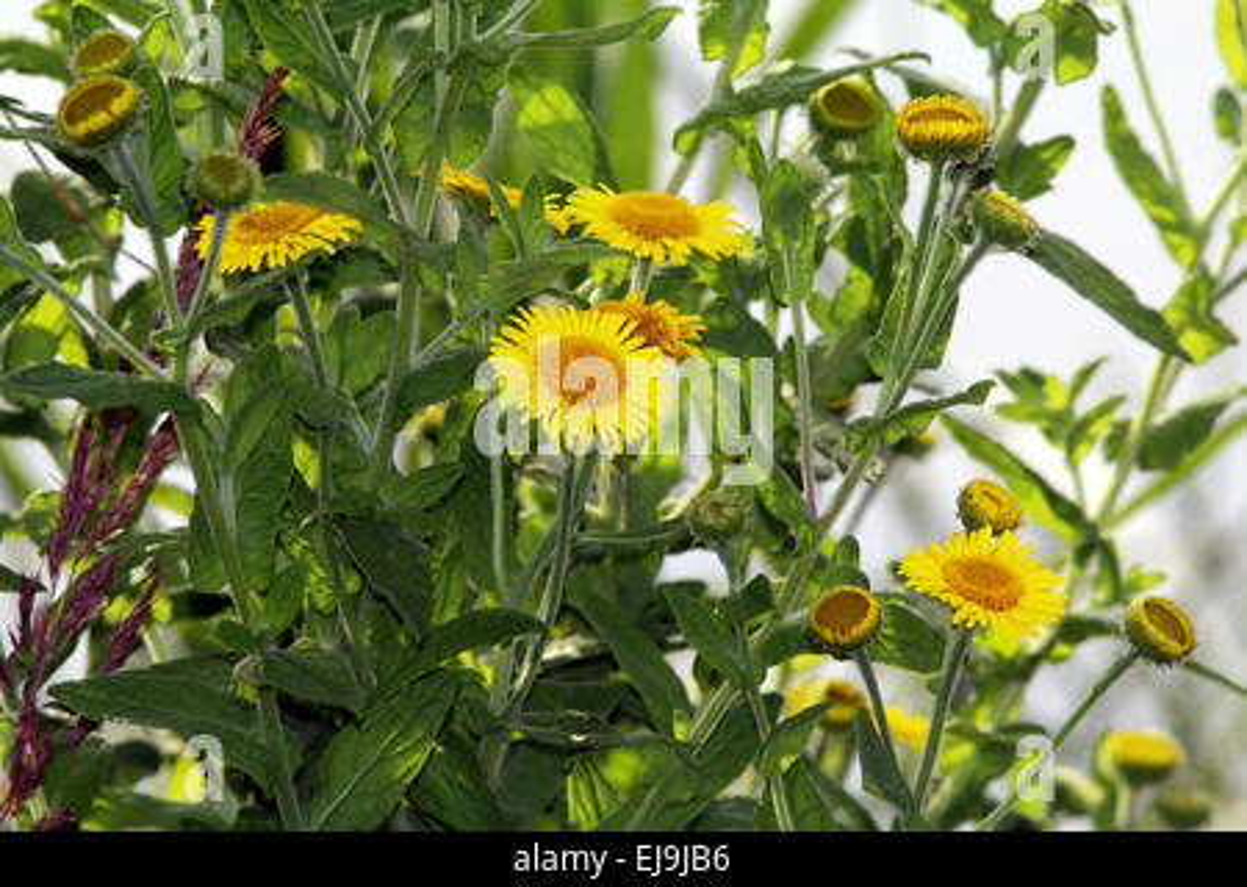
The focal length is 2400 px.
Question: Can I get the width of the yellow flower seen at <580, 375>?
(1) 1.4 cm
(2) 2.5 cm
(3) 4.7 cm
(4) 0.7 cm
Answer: (2)

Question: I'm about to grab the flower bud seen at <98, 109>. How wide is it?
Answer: 1.2 cm.

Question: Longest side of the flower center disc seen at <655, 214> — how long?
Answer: 1.4 cm.

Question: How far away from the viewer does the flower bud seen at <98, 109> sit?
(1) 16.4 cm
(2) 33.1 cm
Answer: (2)

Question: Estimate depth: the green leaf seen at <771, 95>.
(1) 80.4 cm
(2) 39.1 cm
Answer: (2)

